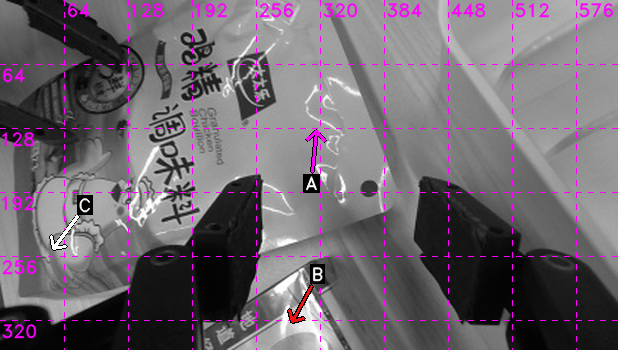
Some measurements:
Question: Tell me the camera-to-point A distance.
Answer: 13.5 centimeters

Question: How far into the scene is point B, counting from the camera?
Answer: 11.9 centimeters

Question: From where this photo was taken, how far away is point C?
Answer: 16.0 centimeters

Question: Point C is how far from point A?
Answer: 14.7 centimeters

